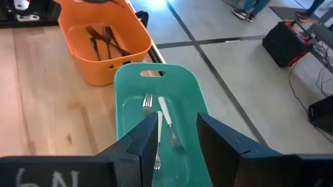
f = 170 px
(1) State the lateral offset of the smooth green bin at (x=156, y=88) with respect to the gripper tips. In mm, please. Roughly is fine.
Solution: The arm's lateral step to align the jaws with the smooth green bin at (x=156, y=88) is 37mm to the left.
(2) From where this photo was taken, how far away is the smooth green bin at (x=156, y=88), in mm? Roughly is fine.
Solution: From the lens, the smooth green bin at (x=156, y=88) is about 451mm away.
